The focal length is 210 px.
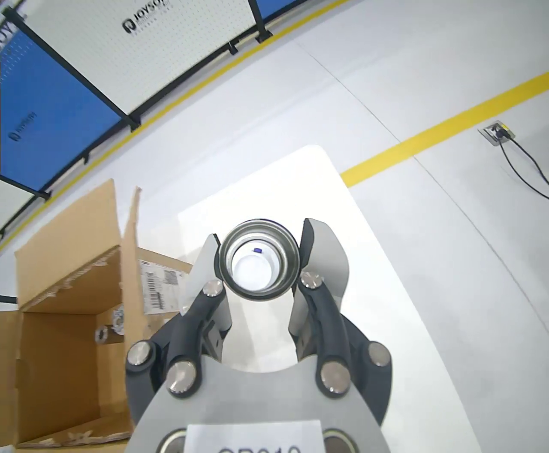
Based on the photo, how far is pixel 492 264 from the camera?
0.716 meters

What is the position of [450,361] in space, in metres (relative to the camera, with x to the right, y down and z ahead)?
(0.636, 0.453, 0.674)

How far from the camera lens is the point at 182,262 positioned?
1.290ft

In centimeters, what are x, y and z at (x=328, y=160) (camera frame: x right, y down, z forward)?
(11.7, -13.1, 39.2)

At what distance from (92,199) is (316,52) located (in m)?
1.890

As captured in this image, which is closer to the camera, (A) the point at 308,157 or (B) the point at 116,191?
(A) the point at 308,157

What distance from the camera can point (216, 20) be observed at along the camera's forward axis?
62.65 inches

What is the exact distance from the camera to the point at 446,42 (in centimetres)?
112.0

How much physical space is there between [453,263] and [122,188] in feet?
7.571

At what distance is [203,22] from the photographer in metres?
1.574

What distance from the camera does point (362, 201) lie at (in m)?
0.974

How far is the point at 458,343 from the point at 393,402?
687mm

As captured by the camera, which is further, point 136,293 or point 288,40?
point 288,40

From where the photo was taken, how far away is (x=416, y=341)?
265mm

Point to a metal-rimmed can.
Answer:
[257,262]

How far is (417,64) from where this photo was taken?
1.139m

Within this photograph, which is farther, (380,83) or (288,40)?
(288,40)

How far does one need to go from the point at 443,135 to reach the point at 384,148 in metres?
0.276
